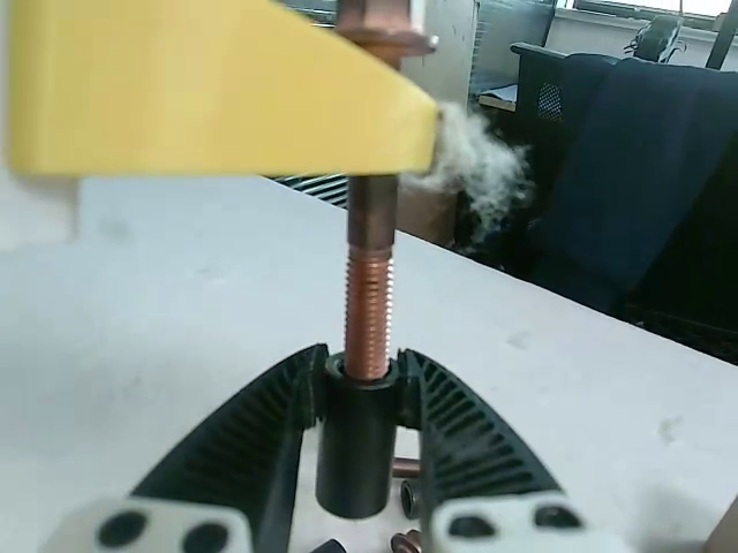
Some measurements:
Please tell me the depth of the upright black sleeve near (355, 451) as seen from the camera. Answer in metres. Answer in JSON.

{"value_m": 0.120}

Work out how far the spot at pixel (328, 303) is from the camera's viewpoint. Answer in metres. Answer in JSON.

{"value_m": 0.410}

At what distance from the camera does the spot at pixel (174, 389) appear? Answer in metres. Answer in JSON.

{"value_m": 0.305}

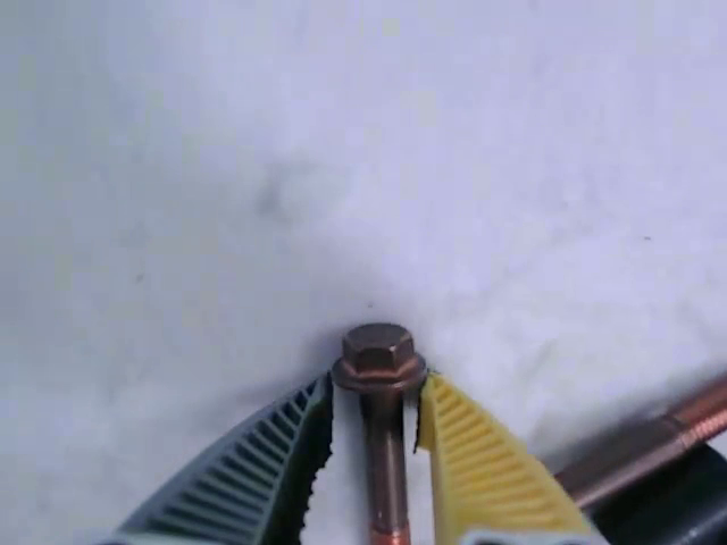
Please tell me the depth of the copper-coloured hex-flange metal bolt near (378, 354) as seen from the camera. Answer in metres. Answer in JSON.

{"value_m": 0.110}

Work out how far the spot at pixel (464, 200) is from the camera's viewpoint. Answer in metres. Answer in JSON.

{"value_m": 0.118}

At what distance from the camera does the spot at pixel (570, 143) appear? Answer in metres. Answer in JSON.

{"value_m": 0.116}

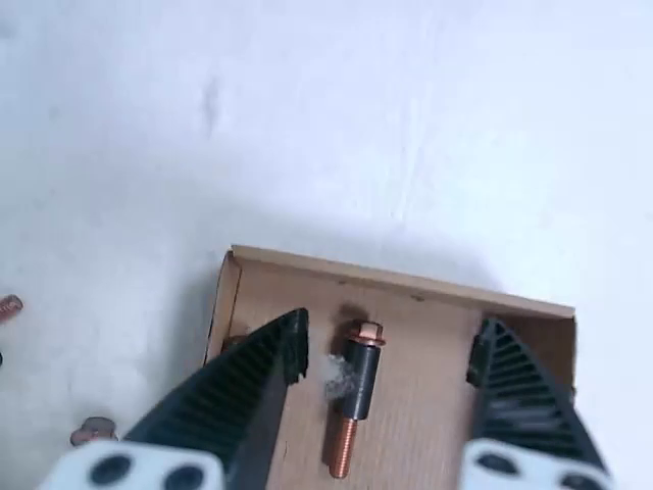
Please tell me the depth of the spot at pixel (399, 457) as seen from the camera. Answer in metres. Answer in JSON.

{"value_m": 0.237}

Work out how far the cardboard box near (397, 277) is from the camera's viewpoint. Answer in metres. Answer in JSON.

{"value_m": 0.184}

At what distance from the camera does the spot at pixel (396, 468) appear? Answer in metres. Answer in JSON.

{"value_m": 0.236}

